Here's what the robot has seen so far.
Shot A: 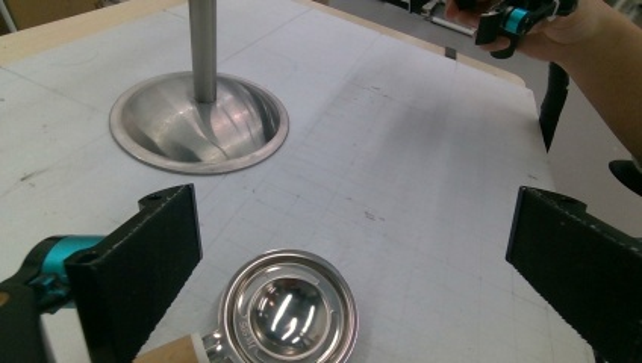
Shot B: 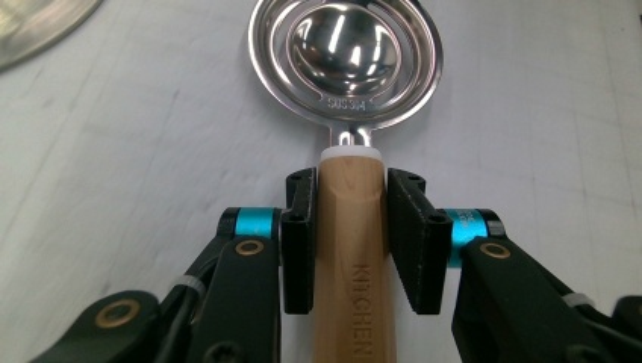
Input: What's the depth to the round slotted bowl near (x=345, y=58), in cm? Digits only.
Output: 11.1
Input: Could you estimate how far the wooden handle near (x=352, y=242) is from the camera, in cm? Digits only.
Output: 8.4
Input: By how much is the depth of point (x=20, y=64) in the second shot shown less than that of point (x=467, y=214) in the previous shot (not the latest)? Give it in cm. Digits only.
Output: 16.5
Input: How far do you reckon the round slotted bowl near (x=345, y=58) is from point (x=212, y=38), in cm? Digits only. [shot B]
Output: 5.5
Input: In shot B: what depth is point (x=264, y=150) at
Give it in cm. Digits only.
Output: 11.6
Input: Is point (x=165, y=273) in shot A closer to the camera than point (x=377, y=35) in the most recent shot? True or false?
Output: true
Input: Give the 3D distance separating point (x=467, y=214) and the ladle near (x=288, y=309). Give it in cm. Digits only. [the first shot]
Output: 17.9
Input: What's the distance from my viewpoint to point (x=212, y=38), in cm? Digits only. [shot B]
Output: 12.7
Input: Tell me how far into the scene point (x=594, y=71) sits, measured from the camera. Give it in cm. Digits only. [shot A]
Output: 33.3
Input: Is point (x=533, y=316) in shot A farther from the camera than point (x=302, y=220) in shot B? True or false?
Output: true
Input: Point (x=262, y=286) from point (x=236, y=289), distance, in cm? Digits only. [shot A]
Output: 1.4
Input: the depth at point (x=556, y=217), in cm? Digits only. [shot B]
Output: 12.8
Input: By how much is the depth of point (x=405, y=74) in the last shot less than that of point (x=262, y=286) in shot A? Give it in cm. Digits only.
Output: 6.4
